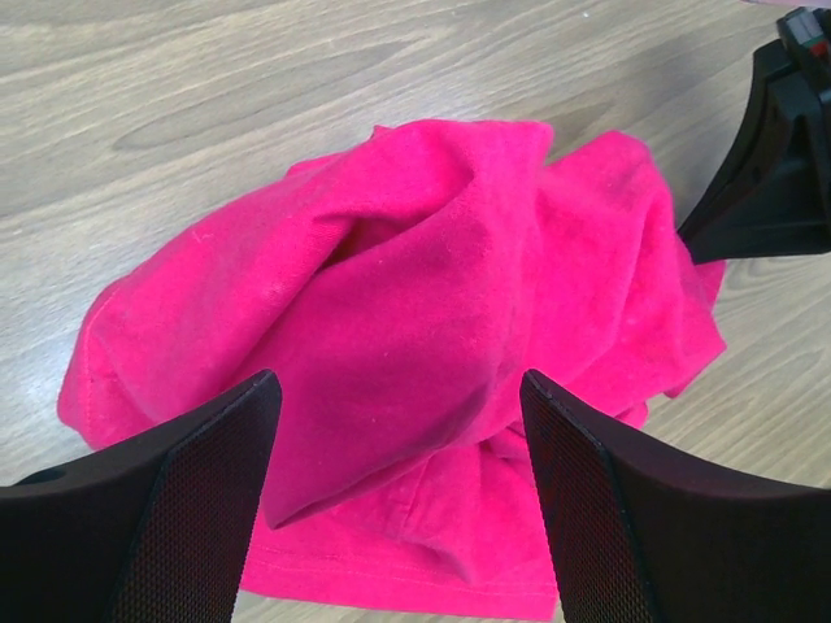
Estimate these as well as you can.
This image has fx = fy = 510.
the cloth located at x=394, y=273 fingertip range = 0.03 metres
